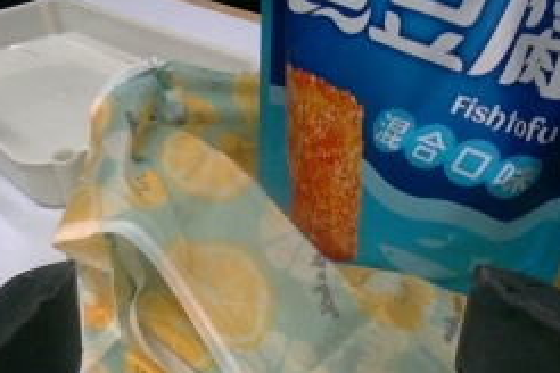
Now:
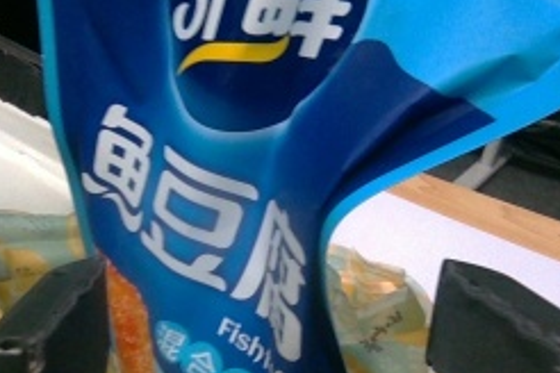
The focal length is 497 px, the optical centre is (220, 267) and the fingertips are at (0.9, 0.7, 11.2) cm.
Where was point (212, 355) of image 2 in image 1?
[443, 134]
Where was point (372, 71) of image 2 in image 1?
out of view
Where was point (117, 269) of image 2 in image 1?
[325, 81]
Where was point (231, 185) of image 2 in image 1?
out of view
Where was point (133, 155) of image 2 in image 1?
out of view
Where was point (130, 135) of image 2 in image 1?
out of view
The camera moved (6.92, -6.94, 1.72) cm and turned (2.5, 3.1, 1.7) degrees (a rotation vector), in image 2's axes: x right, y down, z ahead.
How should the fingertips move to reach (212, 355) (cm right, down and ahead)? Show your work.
Same point in image 1: (443, 134)
Lens distortion: small
Without the rotation = (443, 134) rotated by (-2.5, -3.1, -1.7) degrees = (406, 154)
Disparity in y = 154 - 355 = -201 px
Pixels from centre = 154 - 267 = -113 px
Depth = (focal length × move down - pixels from centre × move ahead) / disparity = (497 × (-6.94) - (-113) × 1.72) / (-201) = (-3449.18 - (-194.36)) / (-201) = -3254.82 / (-201) = 16.2 cm
Right of the camera = (x - centre x) × depth / focal length = (212 - 220) × 16.2 / 497 = -0.3 cm
Down from the camera = (y - centre y) × depth / focal length = (355 - 267) × 16.2 / 497 = 2.9 cm
From the fingertips = (right, down, depth) - fingertips = (-0.3, 2.9, 16.2) - (0.9, 0.7, 11.2) = (-1.2, 2.2, 5.0) cm
Between the fingers? no
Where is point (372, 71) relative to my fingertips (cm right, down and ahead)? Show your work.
Same point in image 1: out of view, so can't triangulate
Depth by eye ≈ 10.8 cm
Right of the camera = (x - centre x) × depth / focal length = (372 - 220) × 10.8 / 497 = 3.3 cm
Down from the camera = (y - centre y) × depth / focal length = (71 - 267) × 10.8 / 497 = -4.3 cm
From the fingertips = (right, down, depth) - fingertips = (3.3, -4.3, 10.8) - (0.9, 0.7, 11.2) = (2.4, -5.0, -0.4) cm
Between the fingers? no
